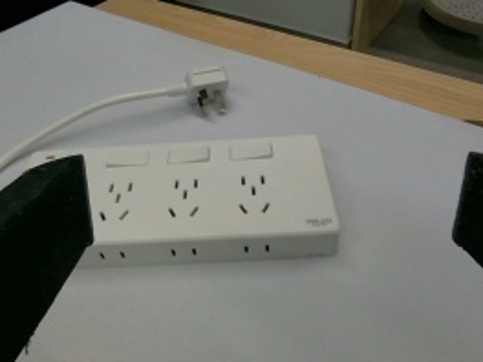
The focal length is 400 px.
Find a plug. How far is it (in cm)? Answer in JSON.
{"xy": [207, 79], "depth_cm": 33.9}
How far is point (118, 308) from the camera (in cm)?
22.6
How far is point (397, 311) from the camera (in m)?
0.213
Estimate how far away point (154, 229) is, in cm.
23.5
